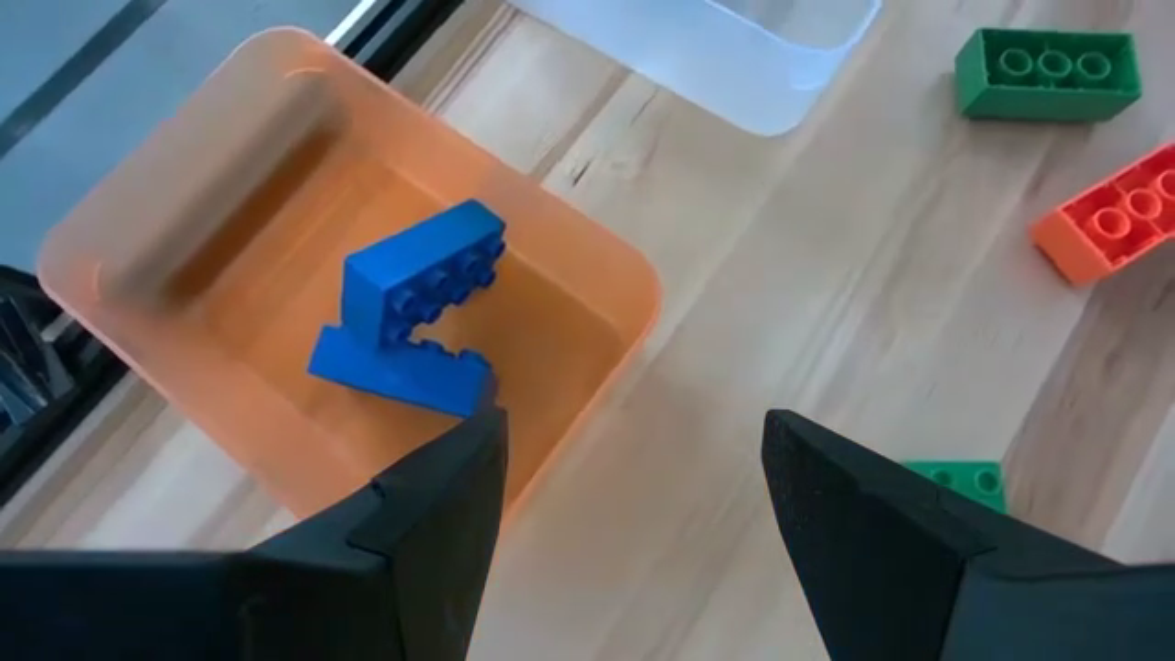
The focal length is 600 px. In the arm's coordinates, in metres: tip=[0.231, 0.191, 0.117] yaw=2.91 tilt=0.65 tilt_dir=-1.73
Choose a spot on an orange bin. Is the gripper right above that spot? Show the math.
Orange bin: at (219, 219)
Spot straight below the gripper: (637, 482)
Gap right in the image ≈ -0.177 m
Gap up in the image ≈ 0.108 m
Image right, in the arm's axes = (cos(yaw), sin(yaw)) = (cos(2.91), sin(2.91)) = (-0.973, 0.230)
Image up, in the arm's axes = (-sin(yaw), cos(yaw)) = (-0.230, -0.973)
Move = gap right × image right + gap up × image up = -0.177 × (-0.973, 0.230) + 0.108 × (-0.230, -0.973) = (0.147, -0.146) m
Goal = tip + move = (0.231, 0.191) + (0.147, -0.146) = (0.378, 0.045) m
Length of the move = √(0.147² + (-0.146)²) = 0.207 m
Lined up (within 0.02 m)? 0.207 ≥ 0.02, so no
